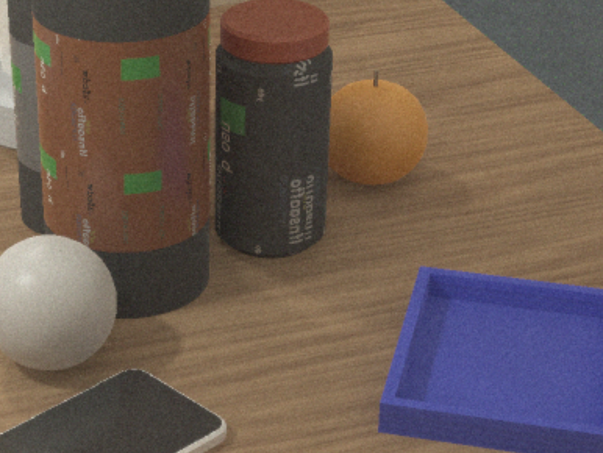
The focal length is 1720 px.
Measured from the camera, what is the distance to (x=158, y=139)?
849mm

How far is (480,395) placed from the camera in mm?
837

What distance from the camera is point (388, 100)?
3.283ft

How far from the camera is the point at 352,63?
1185mm

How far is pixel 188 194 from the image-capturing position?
877mm

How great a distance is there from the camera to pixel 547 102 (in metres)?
1.138

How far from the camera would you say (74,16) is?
2.678 ft

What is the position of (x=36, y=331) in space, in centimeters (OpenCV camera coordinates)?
(-12.6, 5.0, 81.1)

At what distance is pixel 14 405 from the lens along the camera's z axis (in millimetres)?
823

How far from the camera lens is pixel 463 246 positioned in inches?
38.21

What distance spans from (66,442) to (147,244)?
5.17 inches

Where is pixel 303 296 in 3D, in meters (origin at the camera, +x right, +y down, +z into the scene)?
(0.001, 0.037, 0.919)

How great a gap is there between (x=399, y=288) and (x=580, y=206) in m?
0.145

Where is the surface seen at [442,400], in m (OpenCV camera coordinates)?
(0.068, 0.084, 0.833)
